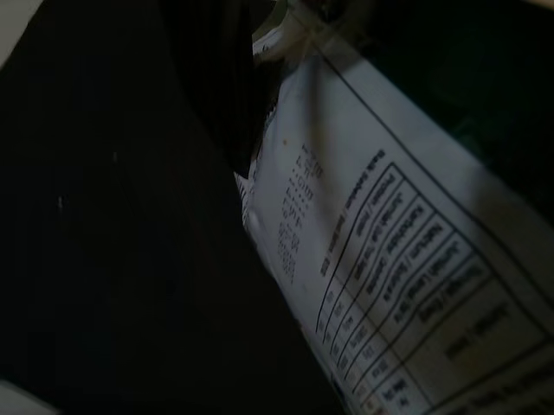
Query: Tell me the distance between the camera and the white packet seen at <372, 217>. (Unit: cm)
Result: Approximately 8.2 centimetres.
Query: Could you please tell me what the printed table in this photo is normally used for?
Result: Listing product information
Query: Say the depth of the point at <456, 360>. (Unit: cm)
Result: Looks like 7.1 centimetres.
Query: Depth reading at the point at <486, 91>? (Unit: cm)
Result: 6.4 centimetres.
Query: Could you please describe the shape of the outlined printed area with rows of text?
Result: It is rectangular, divided into rows by straight lines.
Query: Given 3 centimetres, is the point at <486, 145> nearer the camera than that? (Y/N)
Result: N
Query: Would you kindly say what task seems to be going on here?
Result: The gripper seems to be handling or reaching for a packet, though the photo is too dark to be certain.
